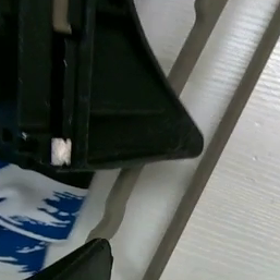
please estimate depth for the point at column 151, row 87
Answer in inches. 7.9 in
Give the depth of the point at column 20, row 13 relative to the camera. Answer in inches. 5.9 in
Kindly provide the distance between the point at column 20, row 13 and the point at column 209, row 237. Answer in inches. 7.2 in
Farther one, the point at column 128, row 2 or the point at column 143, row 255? the point at column 143, row 255
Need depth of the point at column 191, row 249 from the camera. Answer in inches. 10.8 in
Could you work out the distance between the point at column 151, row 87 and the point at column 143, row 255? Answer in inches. 5.0 in
